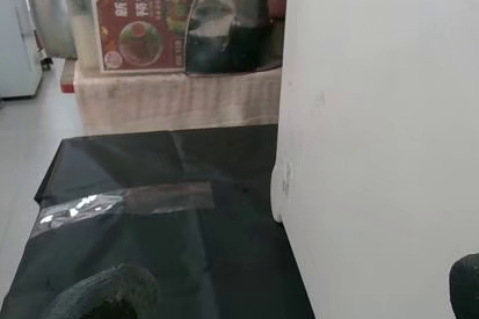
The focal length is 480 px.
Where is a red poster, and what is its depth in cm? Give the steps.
Location: (142, 12)
Opposite edges: (96, 23), (186, 25)
Size in pixels = sqrt((186 - 96)^2 + (25 - 23)^2) = 90 px
Real size: about 18.6 cm
Depth = focal length * real size / size in pixels = 480 * 18.6 / 90 = 99.2 cm
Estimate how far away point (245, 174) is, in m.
0.557
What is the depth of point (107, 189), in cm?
52.7
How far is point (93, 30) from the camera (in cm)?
101.5
